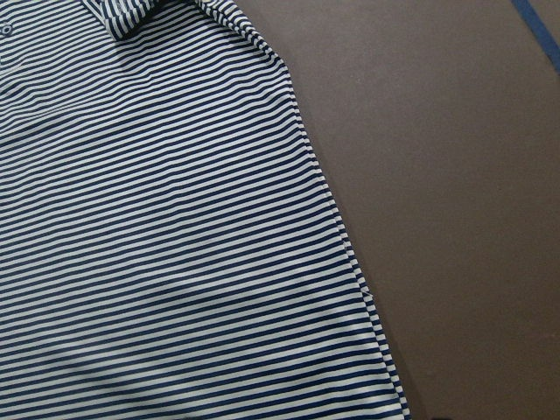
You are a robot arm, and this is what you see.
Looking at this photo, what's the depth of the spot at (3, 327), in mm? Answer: 319mm from the camera.
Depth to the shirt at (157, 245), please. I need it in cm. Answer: About 30.8cm.
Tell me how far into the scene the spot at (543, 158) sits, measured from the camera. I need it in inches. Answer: Estimated at 10.4in.
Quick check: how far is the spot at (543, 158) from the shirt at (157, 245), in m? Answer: Around 0.276m, point to point.
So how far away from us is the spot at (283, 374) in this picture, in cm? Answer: I'd say 26.7cm.
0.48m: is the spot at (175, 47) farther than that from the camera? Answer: no
